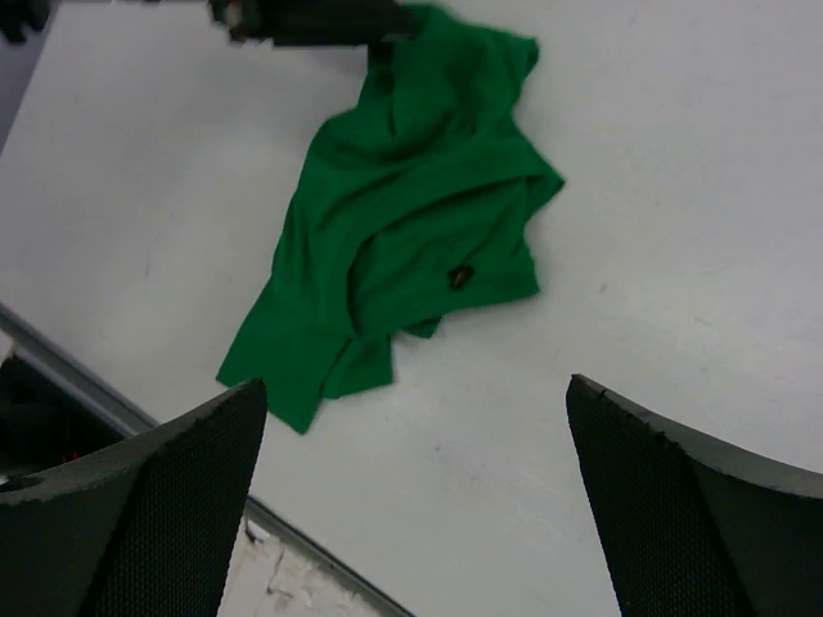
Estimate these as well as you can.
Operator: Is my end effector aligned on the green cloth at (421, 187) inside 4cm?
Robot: Nope
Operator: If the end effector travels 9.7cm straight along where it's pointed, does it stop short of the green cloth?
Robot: Yep
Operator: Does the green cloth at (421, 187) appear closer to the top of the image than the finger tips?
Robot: Yep
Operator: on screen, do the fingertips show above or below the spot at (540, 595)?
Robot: Above
